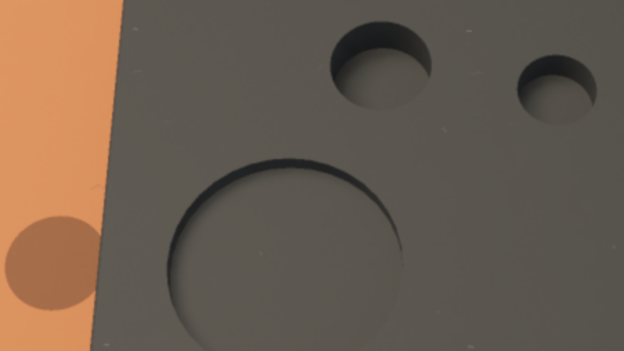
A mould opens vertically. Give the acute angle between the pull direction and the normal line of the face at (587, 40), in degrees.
0°.
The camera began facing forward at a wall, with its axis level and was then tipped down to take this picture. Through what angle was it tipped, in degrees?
64°.
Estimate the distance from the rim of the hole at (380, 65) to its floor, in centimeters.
1 cm.
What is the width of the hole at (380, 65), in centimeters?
2 cm.
